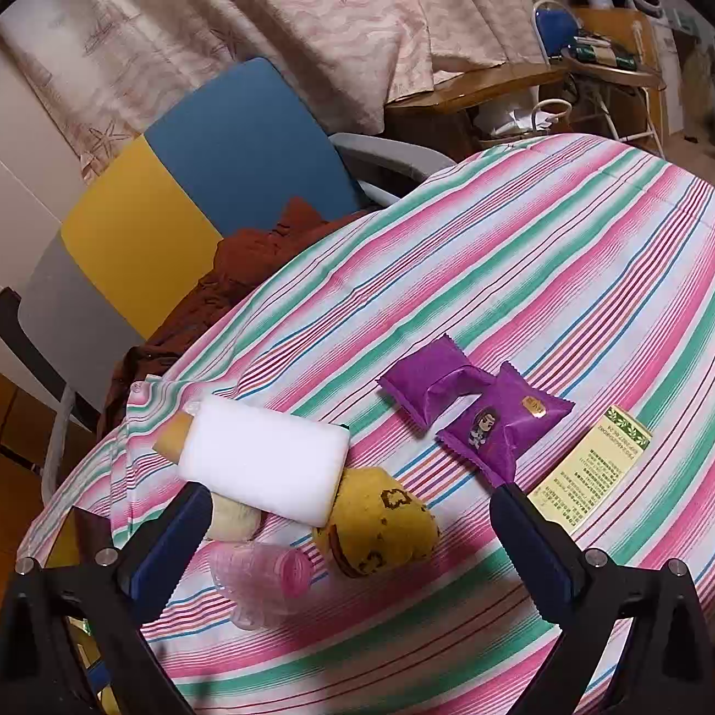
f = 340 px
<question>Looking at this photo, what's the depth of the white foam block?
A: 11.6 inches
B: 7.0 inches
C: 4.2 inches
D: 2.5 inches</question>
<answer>B: 7.0 inches</answer>
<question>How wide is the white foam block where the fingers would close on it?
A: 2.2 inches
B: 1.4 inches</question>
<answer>A: 2.2 inches</answer>
